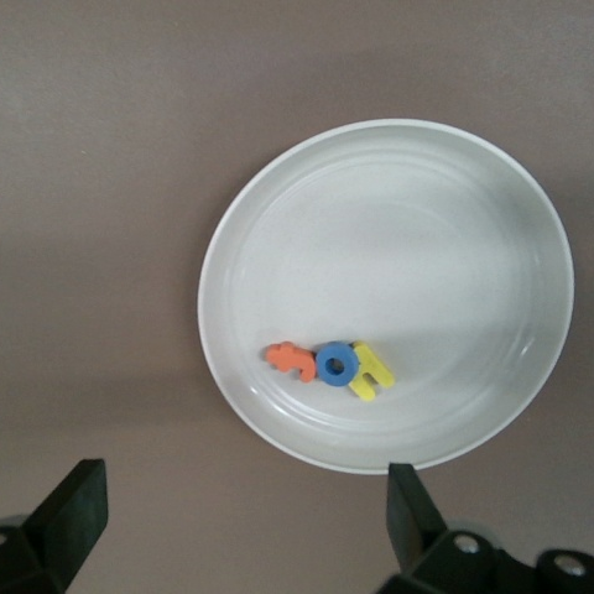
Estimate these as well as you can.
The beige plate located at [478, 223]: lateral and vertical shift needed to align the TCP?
right: 11.6 centimeters / up: 8.9 centimeters
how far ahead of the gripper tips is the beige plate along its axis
10.0 centimeters
